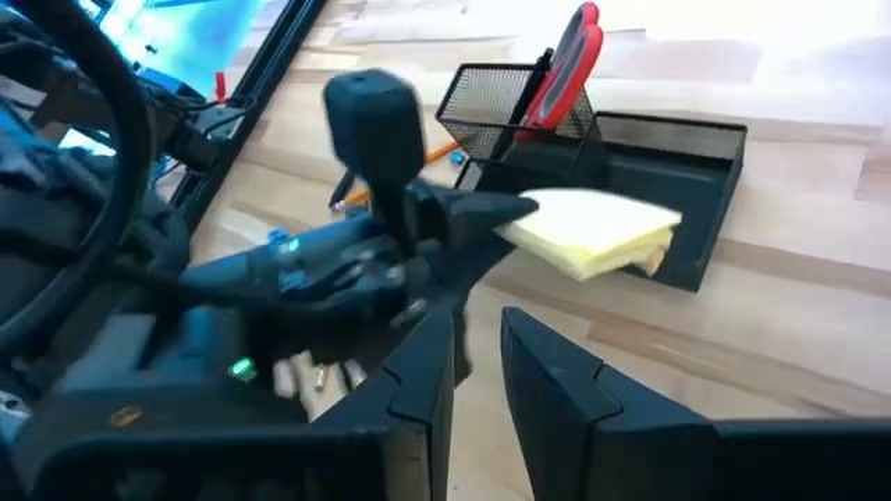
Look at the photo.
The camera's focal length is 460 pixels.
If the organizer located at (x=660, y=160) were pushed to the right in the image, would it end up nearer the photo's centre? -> No
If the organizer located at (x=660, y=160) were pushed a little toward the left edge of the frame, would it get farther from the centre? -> No
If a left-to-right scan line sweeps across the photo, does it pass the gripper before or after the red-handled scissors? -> Before
